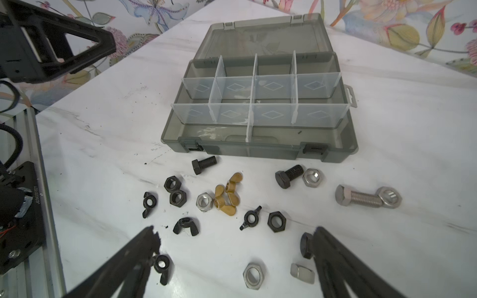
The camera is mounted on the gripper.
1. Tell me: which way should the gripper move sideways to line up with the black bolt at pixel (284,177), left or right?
right
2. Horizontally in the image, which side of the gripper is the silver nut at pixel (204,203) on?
left
